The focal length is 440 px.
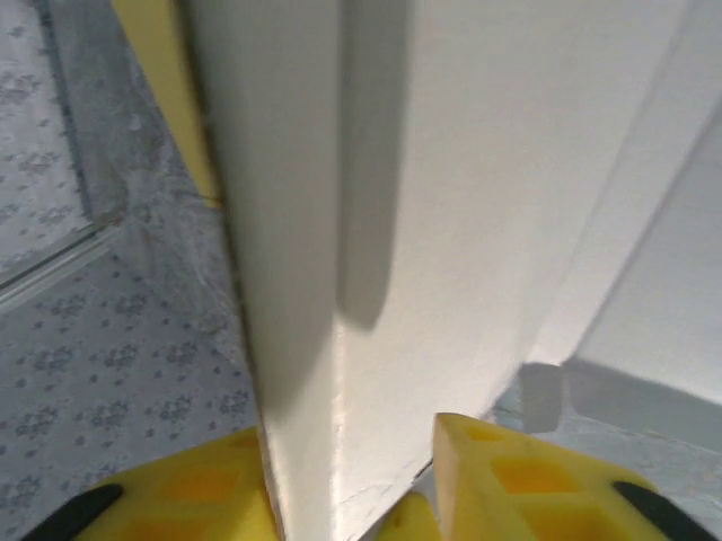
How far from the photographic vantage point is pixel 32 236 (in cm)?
62.6

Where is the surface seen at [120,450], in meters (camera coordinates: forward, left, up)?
(0.614, 0.341, -0.253)

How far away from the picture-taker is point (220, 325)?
60.8cm

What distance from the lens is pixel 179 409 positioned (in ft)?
2.187

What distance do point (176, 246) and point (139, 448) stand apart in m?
0.311

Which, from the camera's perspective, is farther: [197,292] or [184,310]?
[184,310]

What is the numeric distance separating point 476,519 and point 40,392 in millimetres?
734

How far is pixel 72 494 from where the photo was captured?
1.877 ft

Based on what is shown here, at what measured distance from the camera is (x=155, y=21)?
26.4cm

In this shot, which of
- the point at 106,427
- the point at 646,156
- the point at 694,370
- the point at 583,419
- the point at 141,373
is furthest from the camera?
the point at 141,373

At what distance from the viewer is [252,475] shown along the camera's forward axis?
67 millimetres

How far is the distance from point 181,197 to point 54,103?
20.4 centimetres

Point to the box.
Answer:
(451,192)

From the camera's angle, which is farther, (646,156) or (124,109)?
(124,109)

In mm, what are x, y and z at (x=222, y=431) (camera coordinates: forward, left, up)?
(673, 214, -246)

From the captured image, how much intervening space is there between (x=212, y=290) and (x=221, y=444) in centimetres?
50.0

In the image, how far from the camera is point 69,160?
0.579m

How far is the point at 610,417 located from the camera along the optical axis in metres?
0.293
